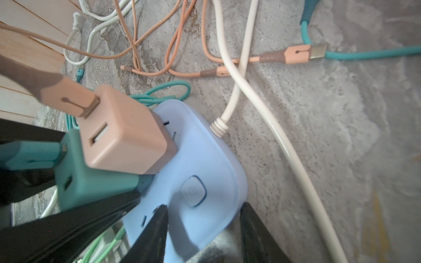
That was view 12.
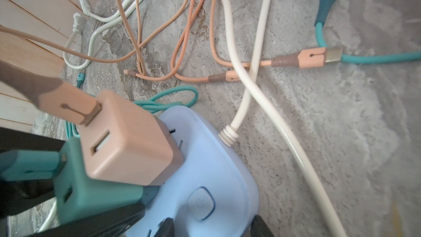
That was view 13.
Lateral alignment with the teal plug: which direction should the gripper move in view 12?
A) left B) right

A

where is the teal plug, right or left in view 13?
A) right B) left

B

